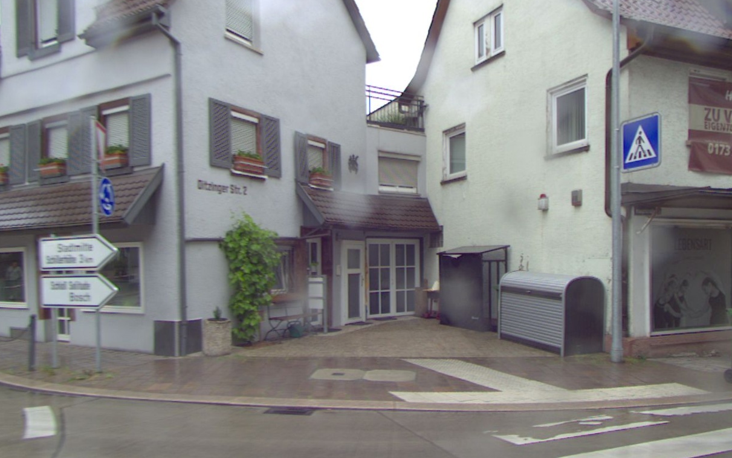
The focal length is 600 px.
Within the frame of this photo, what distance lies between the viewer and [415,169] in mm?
17114

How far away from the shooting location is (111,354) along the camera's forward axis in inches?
419

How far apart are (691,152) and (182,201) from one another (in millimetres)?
9390

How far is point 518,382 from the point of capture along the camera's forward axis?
828 cm

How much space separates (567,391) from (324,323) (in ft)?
24.6

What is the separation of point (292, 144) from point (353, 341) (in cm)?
448

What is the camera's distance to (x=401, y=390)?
16442 millimetres

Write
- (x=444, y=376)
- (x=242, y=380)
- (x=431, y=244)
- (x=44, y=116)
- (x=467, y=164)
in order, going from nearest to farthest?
(x=444, y=376), (x=242, y=380), (x=44, y=116), (x=467, y=164), (x=431, y=244)

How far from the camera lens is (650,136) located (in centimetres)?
945

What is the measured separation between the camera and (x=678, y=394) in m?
7.68

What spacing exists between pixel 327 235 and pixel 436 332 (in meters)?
3.41

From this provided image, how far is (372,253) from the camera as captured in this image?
1837cm

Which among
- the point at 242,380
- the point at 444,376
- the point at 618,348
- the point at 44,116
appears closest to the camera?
the point at 444,376

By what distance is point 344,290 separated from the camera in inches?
584

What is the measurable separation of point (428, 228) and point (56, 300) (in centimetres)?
972

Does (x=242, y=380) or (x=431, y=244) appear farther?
(x=431, y=244)

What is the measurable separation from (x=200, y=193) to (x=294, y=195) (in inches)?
109

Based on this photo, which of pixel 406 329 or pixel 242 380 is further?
pixel 406 329

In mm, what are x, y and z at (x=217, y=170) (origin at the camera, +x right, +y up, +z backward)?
(-2790, 1037, -11304)

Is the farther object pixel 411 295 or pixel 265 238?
pixel 411 295

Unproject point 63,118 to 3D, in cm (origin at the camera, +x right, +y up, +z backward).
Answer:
(-596, 207, -1192)

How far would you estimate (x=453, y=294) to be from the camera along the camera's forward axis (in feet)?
46.1

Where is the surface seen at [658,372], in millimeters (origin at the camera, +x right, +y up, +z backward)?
(4544, -2153, -9099)
